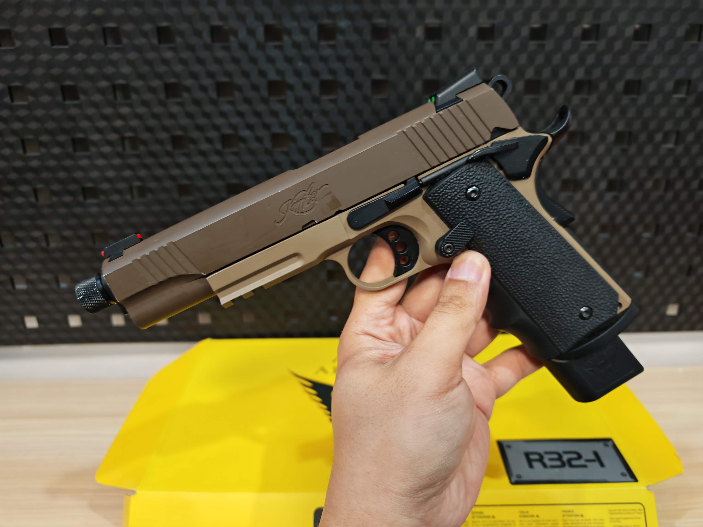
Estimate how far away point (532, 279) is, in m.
0.22
